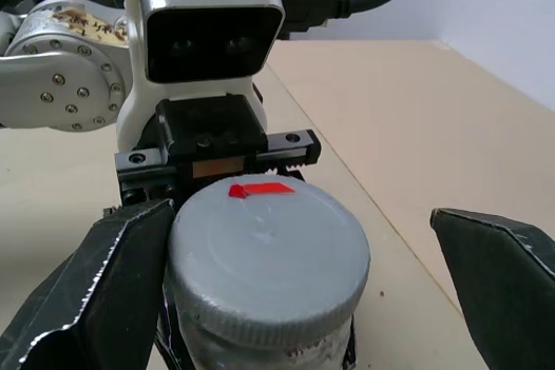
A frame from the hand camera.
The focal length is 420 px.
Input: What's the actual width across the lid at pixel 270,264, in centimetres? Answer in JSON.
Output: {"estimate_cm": 4}
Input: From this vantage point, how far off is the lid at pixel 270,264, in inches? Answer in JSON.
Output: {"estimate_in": 4}
